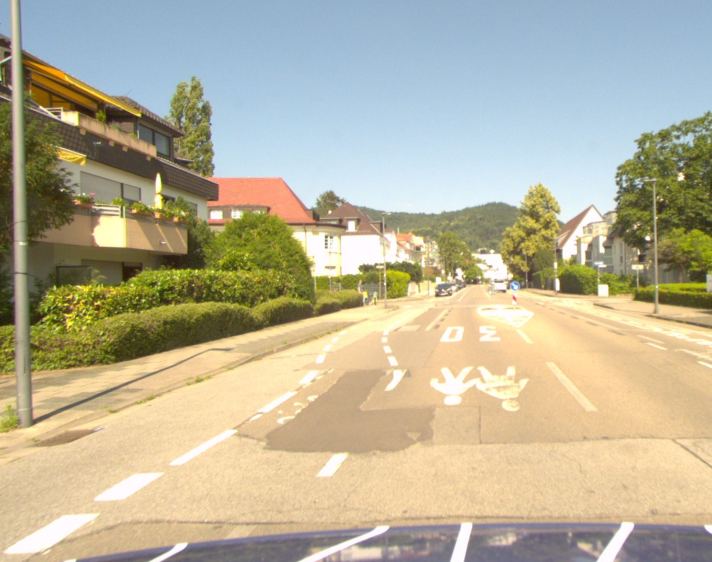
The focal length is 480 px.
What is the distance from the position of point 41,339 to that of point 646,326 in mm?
14022

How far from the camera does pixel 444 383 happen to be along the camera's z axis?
753cm

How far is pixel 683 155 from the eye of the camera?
1417 inches

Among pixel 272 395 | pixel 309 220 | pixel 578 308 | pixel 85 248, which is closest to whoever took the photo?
pixel 272 395

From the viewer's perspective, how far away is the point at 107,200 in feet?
61.5

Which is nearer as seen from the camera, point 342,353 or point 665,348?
point 665,348

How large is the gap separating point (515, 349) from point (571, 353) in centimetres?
117

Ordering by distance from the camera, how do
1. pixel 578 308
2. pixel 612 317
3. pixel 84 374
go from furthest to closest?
pixel 578 308 → pixel 612 317 → pixel 84 374

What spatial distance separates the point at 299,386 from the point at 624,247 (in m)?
45.7

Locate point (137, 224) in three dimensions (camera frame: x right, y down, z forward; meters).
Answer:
(-6.57, -1.79, 17.25)

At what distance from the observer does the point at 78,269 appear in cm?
1654

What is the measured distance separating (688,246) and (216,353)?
1094 inches

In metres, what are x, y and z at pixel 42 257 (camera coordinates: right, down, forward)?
(-8.78, -0.66, 16.59)

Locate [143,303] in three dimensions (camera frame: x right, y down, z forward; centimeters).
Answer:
(-489, 56, 1316)

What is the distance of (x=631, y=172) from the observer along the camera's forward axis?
3973 cm

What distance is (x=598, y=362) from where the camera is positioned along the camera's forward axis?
286 inches

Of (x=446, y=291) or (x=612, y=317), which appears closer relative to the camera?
(x=612, y=317)

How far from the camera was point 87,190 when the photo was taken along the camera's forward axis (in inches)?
705

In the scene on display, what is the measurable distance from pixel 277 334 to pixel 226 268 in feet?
16.2

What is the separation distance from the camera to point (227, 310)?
14523mm

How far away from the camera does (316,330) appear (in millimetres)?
17273

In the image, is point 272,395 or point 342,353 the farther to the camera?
point 342,353

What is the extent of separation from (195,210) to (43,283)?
20.7 ft
